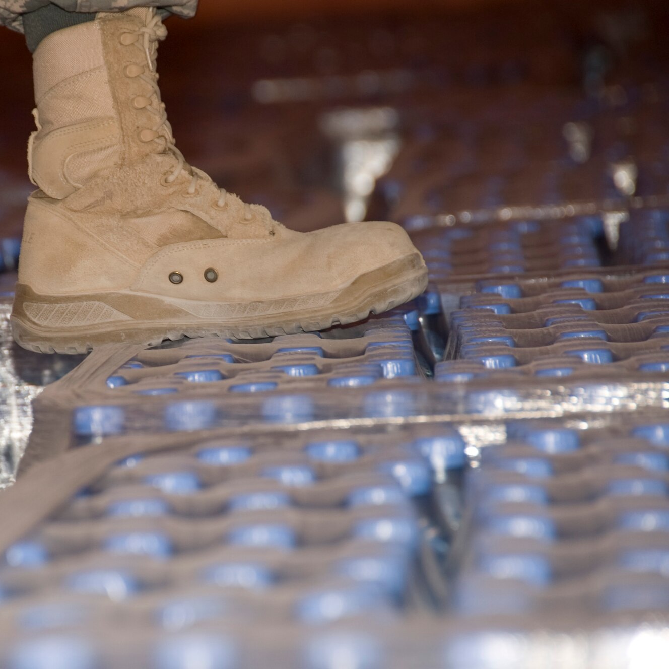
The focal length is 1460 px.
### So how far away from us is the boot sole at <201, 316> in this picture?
107.6 cm

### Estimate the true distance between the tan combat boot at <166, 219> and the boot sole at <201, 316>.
7.6 cm

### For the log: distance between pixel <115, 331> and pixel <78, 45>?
21.1 cm

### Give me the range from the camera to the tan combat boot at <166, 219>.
108.0 cm

